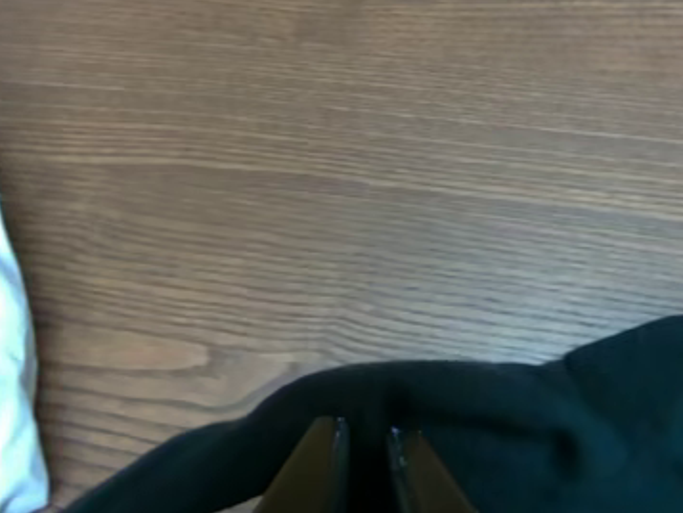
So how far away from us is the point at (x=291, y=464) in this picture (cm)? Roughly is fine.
It's 8cm away.
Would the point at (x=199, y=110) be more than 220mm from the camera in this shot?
Yes.
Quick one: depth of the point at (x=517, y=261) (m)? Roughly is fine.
0.28m.
